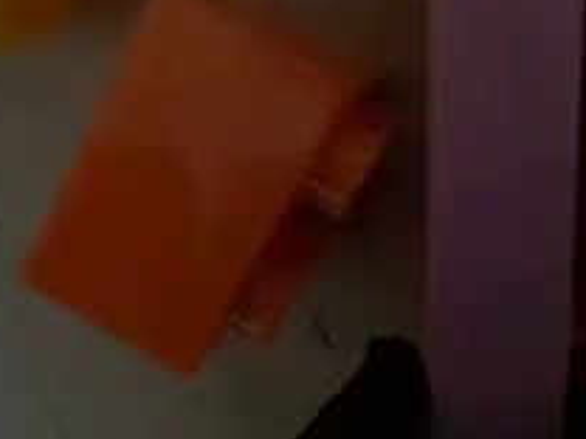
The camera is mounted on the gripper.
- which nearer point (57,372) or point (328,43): point (328,43)
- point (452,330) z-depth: 9 cm
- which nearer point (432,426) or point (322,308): point (432,426)
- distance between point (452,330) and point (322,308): 3 cm
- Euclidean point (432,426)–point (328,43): 5 cm
